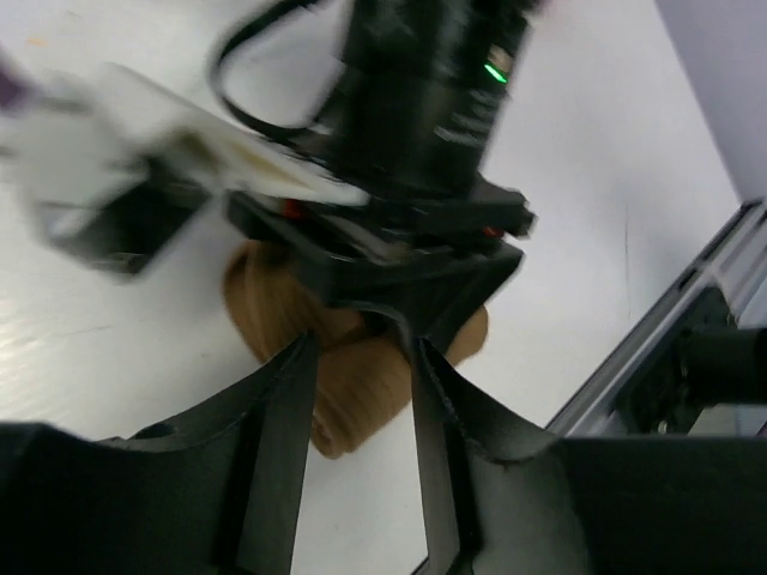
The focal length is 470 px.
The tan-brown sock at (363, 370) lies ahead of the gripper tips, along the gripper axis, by 0.027m.
